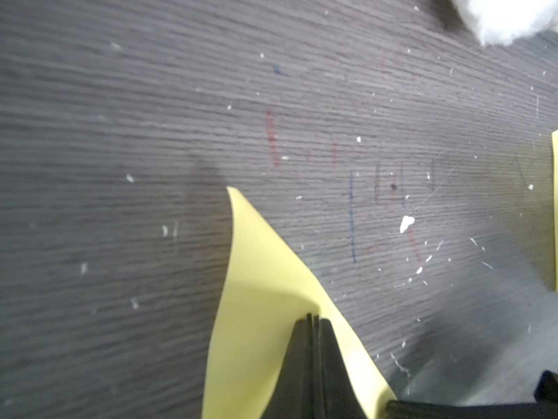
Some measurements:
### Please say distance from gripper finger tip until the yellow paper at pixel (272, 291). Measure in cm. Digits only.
2.5

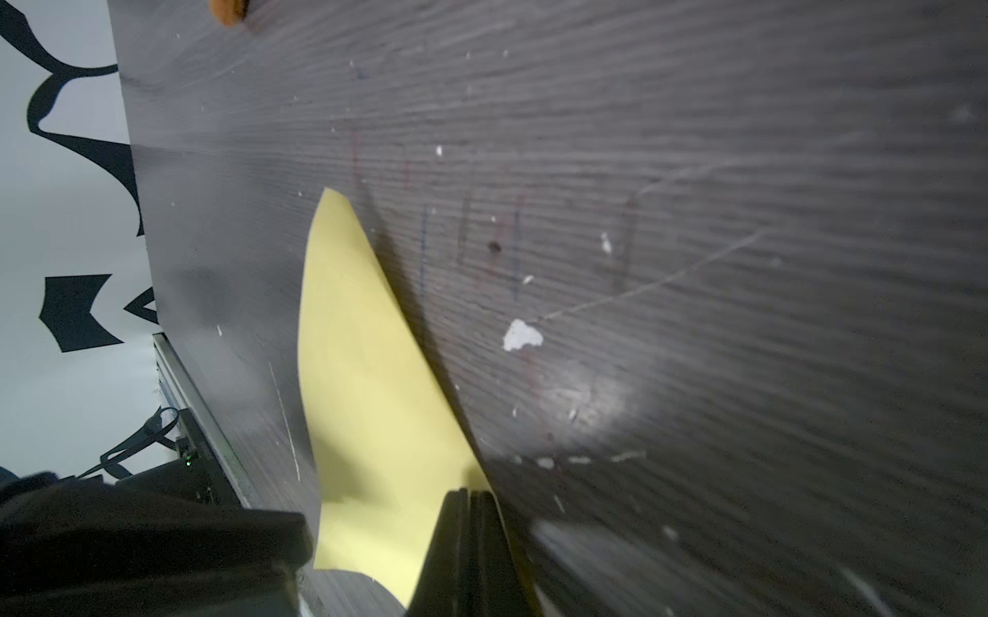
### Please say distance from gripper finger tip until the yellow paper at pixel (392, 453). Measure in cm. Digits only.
3.6

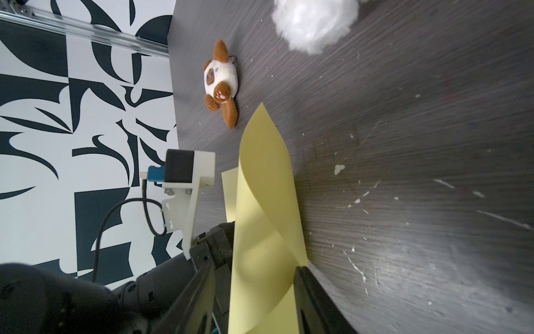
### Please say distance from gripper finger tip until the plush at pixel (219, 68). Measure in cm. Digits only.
26.0

